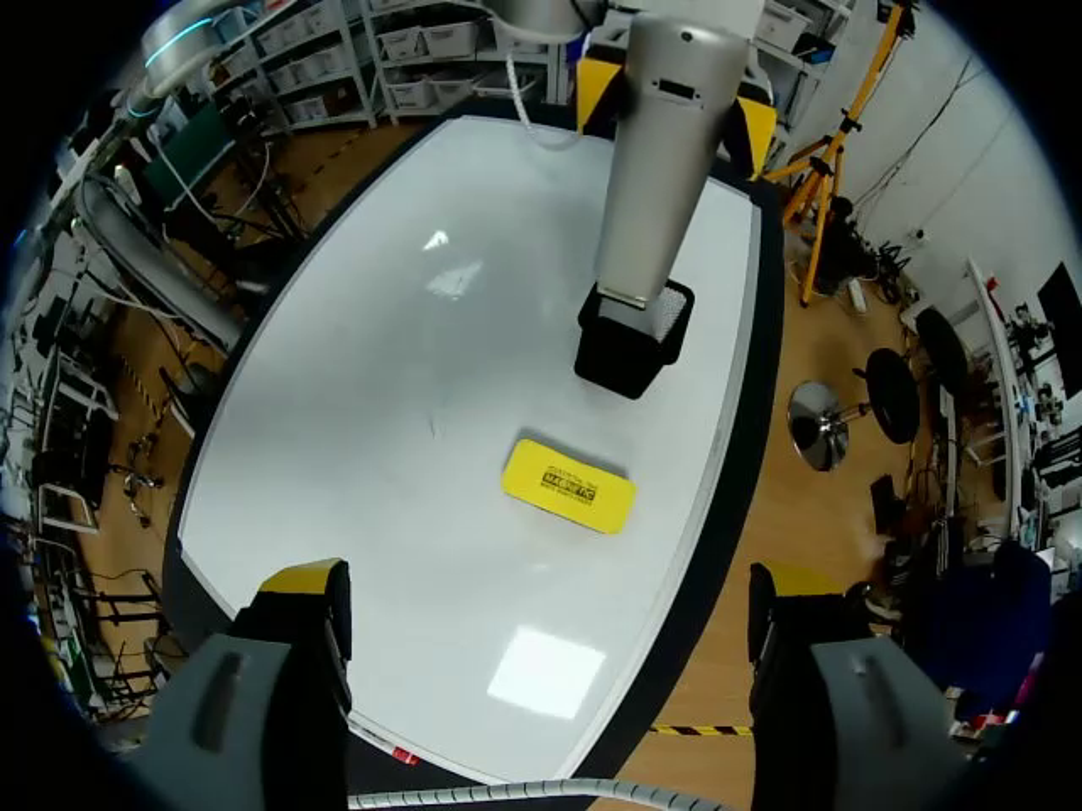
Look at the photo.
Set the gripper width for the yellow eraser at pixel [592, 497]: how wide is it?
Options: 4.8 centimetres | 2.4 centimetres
4.8 centimetres

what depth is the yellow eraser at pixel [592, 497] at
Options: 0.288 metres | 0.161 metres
0.288 metres

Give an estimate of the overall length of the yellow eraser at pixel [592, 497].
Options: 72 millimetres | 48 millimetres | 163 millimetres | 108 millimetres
108 millimetres

